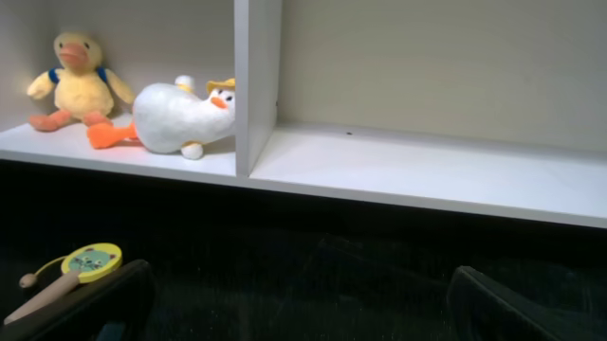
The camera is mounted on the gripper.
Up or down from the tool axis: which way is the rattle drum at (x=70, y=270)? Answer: It's down.
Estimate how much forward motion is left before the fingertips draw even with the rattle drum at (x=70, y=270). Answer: 12.8 centimetres.
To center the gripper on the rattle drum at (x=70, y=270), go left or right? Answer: Pretty sure it's left.
